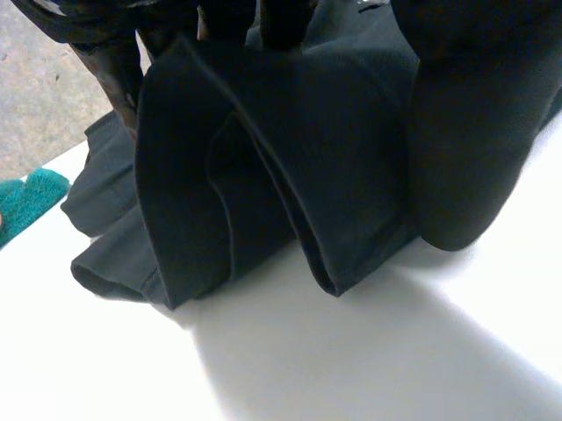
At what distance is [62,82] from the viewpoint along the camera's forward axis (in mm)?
544

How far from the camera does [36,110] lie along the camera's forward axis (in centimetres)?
54.1

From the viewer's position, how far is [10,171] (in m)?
0.553

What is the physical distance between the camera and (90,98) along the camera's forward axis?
0.569 m

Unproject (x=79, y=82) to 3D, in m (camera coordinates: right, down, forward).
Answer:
(-0.328, -0.214, 0.554)

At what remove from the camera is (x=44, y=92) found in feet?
1.765

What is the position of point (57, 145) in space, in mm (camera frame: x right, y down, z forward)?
(-374, -114, 570)

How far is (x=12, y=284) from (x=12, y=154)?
1.419ft

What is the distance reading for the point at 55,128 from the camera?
0.561 meters

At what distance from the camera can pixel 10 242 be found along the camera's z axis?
0.276 metres

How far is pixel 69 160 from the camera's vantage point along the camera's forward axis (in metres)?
0.505

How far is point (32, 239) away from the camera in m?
0.268

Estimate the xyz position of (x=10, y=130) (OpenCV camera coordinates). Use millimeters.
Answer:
(-425, -130, 534)
